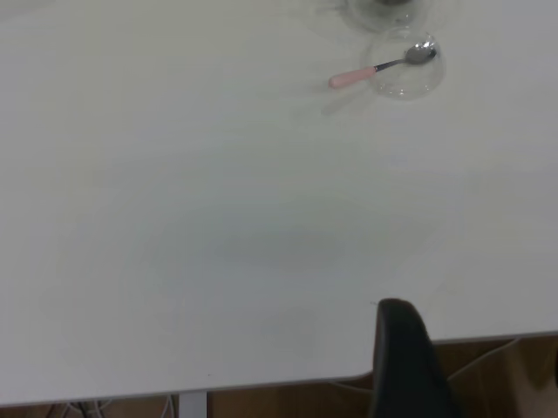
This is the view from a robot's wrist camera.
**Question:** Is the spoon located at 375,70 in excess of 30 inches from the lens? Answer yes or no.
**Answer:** no

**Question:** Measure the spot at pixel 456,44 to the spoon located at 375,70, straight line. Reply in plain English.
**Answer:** Looks like 3.9 inches.

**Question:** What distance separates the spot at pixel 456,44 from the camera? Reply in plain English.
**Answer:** It's roughly 23.3 inches from the lens.

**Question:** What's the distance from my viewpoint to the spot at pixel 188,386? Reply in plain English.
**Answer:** It's about 17.2 inches away.

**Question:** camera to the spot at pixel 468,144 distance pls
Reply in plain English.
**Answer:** It's roughly 21.1 inches from the lens.

